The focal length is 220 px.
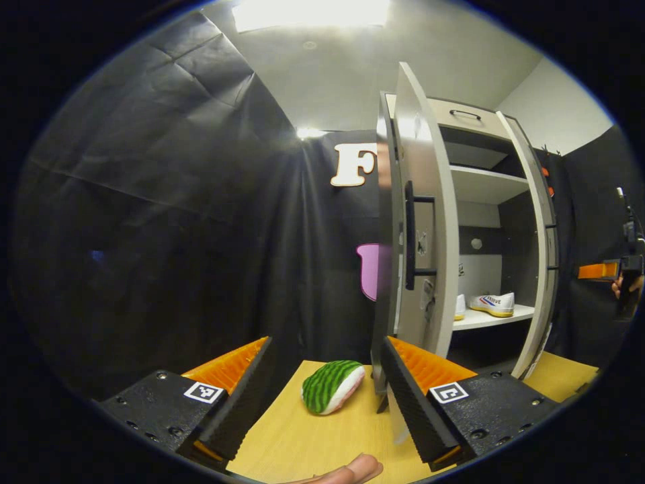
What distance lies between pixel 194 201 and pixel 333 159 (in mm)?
804

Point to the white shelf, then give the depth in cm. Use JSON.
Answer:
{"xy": [486, 320], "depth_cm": 38.2}

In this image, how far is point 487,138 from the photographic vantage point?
18.01 inches

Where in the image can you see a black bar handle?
[410, 235]

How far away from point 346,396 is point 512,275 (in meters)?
0.70

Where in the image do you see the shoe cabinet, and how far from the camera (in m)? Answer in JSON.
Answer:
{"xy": [470, 195], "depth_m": 0.581}

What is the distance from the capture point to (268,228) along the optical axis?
0.79 m

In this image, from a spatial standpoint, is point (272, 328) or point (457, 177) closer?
point (457, 177)

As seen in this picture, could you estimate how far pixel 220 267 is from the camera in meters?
0.52

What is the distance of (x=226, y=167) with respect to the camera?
51.2 cm

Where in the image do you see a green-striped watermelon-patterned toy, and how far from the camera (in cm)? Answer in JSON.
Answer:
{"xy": [332, 395], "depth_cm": 44.2}

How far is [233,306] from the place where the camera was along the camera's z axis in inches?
22.24

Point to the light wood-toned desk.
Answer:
[316,444]

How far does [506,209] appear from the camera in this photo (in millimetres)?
557

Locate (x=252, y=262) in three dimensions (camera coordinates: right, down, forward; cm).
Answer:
(-23.0, 7.6, 67.3)

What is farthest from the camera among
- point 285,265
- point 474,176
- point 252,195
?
point 285,265

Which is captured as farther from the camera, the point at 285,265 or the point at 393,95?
the point at 285,265

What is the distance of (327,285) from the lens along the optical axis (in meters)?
0.98

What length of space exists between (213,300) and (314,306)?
23.00 inches

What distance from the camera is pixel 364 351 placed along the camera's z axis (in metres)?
0.93

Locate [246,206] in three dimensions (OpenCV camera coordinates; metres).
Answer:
(-0.238, -0.127, 0.631)

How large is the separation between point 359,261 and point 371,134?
77.6 centimetres
